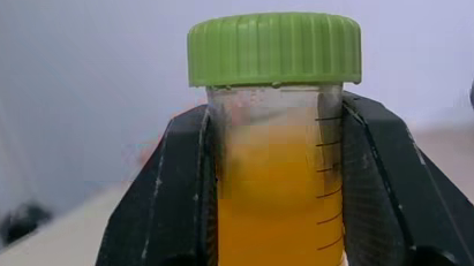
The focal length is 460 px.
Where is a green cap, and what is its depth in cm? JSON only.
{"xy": [290, 47], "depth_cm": 7.7}
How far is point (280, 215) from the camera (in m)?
0.083
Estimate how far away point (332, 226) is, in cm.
8.7
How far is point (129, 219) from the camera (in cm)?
6.4
